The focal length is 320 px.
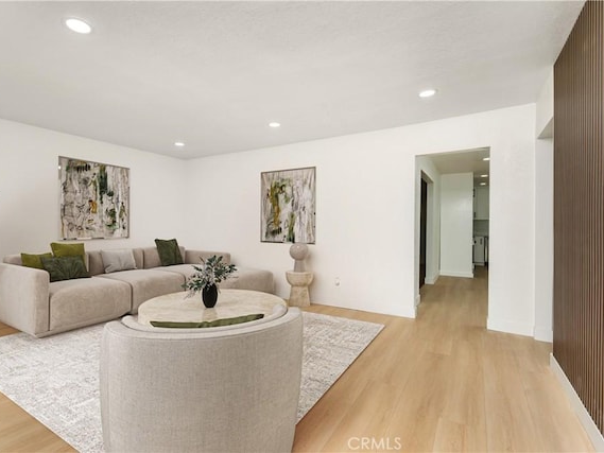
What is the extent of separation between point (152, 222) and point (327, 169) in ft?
10.7

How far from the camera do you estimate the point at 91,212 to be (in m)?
4.63

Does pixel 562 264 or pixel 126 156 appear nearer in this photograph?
pixel 562 264

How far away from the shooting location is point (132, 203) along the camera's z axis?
205 inches

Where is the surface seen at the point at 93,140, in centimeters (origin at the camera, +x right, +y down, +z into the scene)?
(-315, -130, 468)

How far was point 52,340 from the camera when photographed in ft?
10.2

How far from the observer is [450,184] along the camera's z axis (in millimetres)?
7671

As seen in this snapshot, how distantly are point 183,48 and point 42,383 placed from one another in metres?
2.68

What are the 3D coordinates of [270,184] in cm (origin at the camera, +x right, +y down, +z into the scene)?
(-54, -70, 525)

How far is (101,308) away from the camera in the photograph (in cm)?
354

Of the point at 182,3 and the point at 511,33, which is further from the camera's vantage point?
the point at 511,33

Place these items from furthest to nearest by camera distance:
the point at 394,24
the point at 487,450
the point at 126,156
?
the point at 126,156 → the point at 394,24 → the point at 487,450

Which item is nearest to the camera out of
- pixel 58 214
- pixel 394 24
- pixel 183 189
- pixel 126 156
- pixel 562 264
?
pixel 394 24

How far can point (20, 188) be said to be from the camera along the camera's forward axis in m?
3.89

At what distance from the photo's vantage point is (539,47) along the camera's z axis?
2366mm

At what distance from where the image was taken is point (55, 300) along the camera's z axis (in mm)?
3151

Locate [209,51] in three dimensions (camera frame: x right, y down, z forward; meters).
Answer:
(-0.69, -1.30, 2.33)

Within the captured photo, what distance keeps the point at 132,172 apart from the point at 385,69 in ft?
14.4

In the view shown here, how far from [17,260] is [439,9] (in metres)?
4.81

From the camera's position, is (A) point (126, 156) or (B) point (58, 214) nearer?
(B) point (58, 214)

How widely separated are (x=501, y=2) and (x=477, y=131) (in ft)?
6.90

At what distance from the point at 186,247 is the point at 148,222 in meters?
0.95

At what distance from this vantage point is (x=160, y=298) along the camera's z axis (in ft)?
9.62
